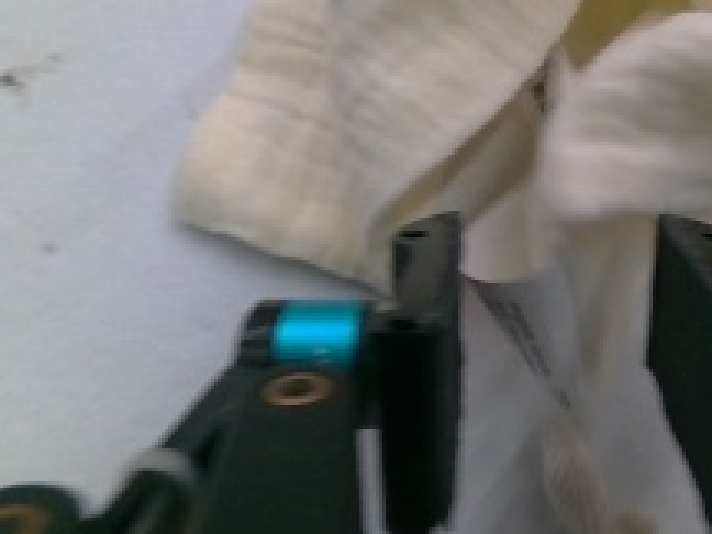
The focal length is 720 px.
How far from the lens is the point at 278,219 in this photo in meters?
0.146

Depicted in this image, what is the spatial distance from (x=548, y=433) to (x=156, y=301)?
0.246 feet

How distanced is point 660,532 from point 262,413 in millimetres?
79

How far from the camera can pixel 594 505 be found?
0.377ft

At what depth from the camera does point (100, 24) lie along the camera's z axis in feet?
0.566

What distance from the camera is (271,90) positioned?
160 millimetres

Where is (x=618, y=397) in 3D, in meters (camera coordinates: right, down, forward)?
(0.045, 0.023, 0.118)

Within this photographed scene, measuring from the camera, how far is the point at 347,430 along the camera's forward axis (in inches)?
2.57

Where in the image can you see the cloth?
[710,126]

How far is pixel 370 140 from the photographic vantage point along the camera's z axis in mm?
117

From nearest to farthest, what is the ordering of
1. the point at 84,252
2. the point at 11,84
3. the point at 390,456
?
1. the point at 390,456
2. the point at 84,252
3. the point at 11,84

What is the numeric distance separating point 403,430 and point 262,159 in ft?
0.291

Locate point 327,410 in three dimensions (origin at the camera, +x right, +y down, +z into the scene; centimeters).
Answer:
(-0.2, 1.3, 6.8)

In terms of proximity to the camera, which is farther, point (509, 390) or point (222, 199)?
point (222, 199)

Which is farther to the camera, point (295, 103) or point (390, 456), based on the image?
point (295, 103)

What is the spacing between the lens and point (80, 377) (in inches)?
5.27

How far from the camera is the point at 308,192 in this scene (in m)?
0.148

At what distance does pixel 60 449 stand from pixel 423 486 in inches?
2.95
